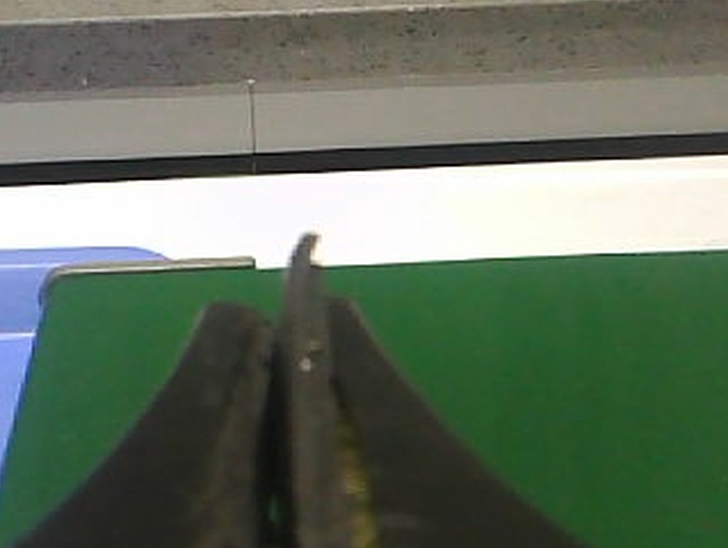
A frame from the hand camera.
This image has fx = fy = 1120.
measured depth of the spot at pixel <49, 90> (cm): 56
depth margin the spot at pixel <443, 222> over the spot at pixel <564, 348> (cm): 17
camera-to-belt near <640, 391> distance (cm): 37
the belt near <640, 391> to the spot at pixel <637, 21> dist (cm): 25
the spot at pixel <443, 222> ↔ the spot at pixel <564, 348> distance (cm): 18
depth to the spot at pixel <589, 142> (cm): 60
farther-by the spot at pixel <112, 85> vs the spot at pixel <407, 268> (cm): 14
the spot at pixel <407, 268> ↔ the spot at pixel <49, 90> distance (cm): 24
